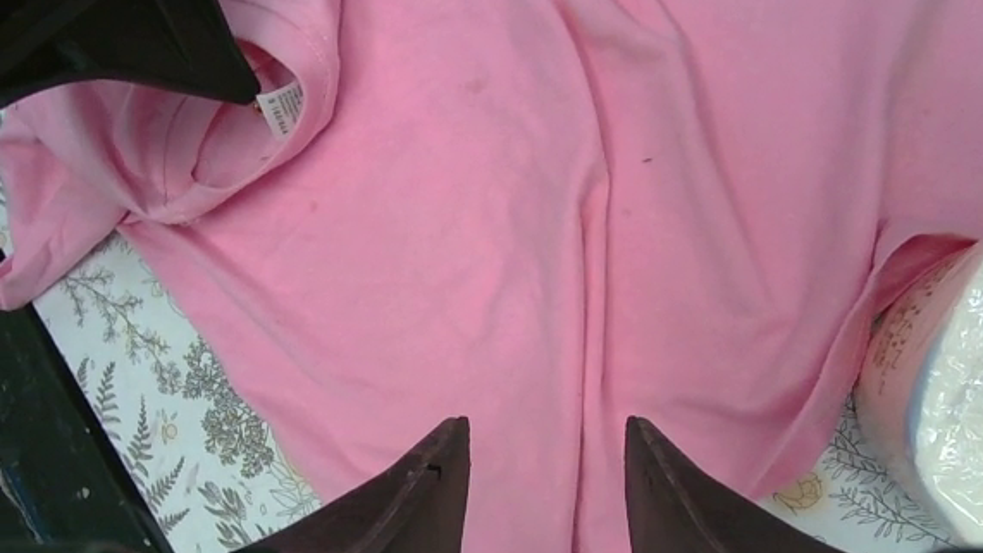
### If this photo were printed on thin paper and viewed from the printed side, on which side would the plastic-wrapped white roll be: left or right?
right

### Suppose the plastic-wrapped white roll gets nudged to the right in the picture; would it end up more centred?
no

